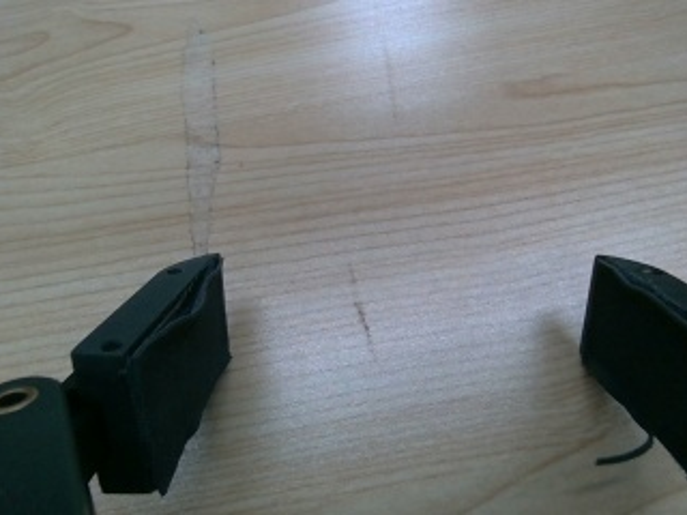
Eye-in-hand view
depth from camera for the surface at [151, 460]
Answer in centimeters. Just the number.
6.6
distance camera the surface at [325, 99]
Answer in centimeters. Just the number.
13.5
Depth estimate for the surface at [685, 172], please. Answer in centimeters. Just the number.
11.9
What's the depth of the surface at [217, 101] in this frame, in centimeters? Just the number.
13.7
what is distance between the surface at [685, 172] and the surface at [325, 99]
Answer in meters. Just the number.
0.101
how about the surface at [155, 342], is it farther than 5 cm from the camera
Yes
